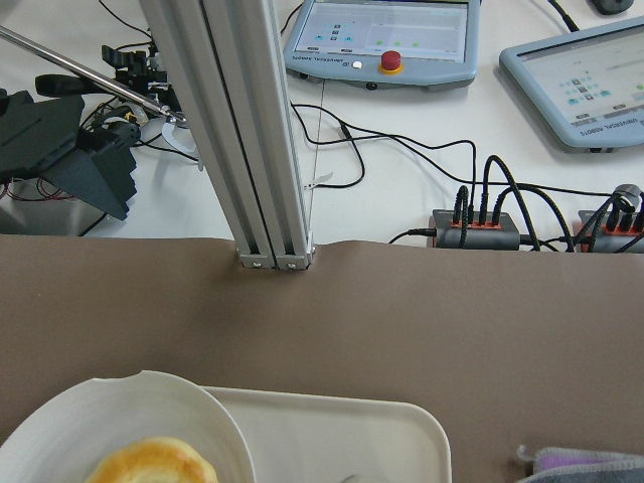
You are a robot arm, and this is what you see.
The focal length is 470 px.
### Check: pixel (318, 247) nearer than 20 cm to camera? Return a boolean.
False

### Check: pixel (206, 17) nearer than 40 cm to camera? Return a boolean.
True

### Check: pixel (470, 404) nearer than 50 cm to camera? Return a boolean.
True

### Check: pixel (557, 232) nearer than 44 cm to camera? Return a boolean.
False

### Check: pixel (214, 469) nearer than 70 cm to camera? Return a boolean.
True

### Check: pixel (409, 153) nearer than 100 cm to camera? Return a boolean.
True

